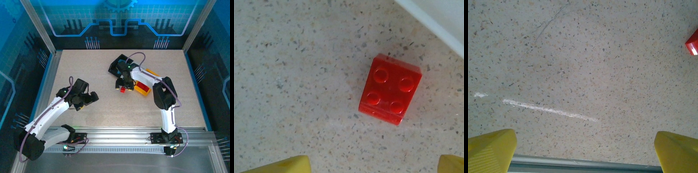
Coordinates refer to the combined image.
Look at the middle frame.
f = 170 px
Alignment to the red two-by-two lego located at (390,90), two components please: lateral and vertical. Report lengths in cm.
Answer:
right by 1.0 centimeters, then up by 3.0 centimeters
